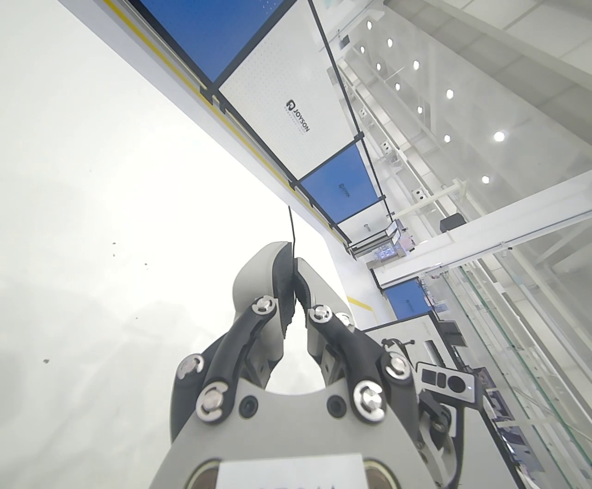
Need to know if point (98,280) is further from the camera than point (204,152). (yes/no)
no

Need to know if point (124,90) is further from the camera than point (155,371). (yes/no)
yes

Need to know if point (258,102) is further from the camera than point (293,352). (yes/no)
yes

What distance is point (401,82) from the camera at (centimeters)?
around 514.1 centimetres

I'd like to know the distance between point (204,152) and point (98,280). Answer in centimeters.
around 28.2 centimetres

